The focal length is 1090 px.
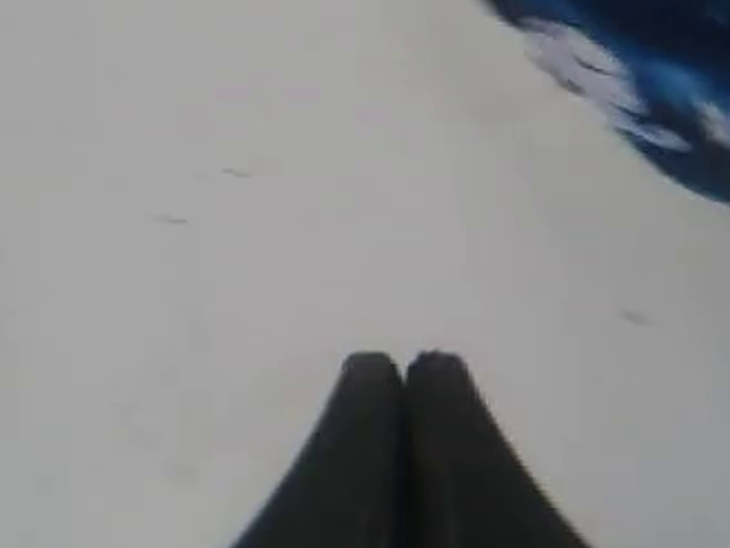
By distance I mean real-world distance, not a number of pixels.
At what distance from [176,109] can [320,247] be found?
76 mm

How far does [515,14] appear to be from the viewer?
333 mm

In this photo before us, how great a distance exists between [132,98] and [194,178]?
4.2 centimetres

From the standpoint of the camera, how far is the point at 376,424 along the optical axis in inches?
3.94

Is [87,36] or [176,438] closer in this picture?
[176,438]

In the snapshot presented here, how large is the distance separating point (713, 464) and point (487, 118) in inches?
4.74

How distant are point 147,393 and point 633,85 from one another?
6.76 inches

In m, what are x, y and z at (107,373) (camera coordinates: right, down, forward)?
(-0.078, 0.030, 0.340)

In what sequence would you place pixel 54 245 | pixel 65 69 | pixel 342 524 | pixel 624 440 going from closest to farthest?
pixel 342 524, pixel 624 440, pixel 54 245, pixel 65 69

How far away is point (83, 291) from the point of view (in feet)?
1.16

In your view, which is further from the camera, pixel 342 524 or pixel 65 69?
pixel 65 69

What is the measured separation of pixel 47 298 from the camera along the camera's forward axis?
35.5cm

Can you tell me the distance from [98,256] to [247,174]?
54 millimetres

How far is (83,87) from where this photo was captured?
381 millimetres

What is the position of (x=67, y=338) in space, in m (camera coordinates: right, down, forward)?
(-0.092, 0.019, 0.348)

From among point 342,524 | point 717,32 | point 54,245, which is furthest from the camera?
point 54,245

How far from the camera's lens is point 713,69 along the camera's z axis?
0.32m

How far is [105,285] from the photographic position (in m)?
0.35

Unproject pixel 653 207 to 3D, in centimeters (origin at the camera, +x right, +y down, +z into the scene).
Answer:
(8.4, -1.9, 31.5)

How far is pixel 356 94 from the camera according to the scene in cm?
35.3

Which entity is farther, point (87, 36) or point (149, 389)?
point (87, 36)

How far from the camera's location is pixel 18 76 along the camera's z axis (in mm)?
390

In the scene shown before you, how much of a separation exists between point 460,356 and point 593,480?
4.9 cm
